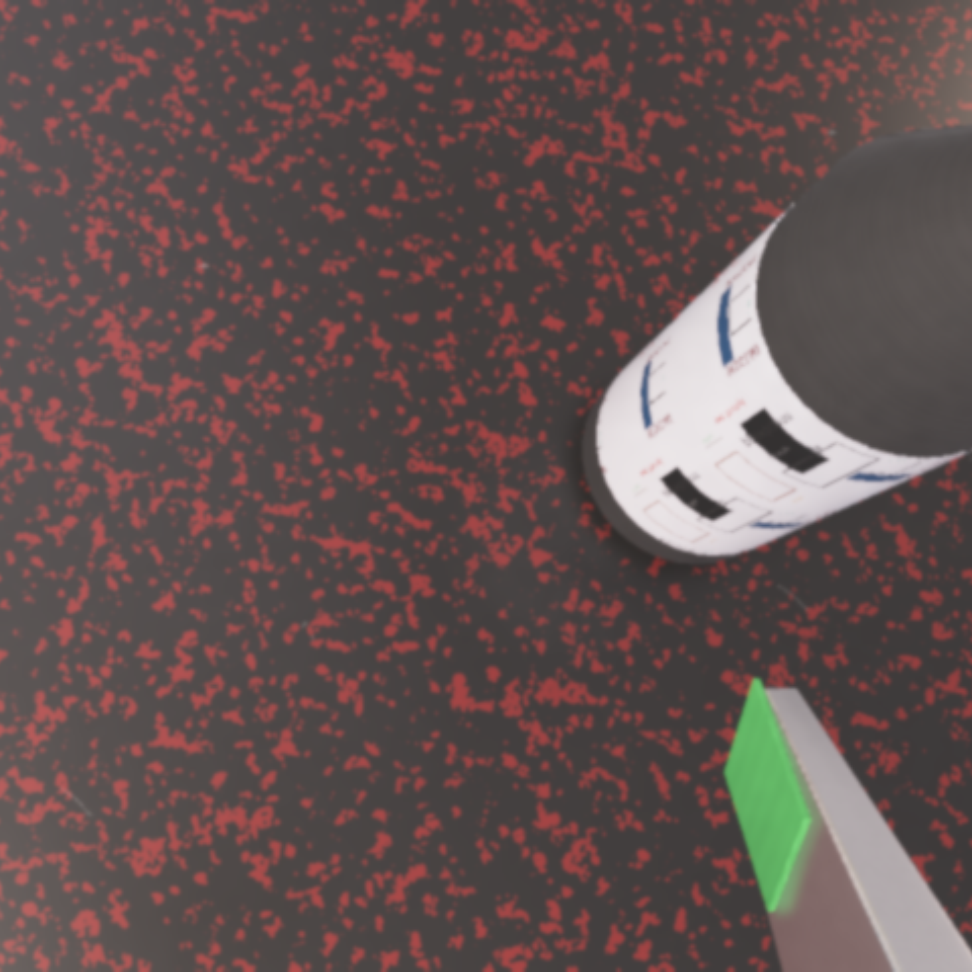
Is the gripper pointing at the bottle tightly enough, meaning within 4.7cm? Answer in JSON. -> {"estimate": false}
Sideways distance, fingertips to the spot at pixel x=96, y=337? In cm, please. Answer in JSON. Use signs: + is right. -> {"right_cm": -7.3}
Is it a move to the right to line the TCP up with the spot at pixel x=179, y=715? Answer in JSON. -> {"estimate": false}
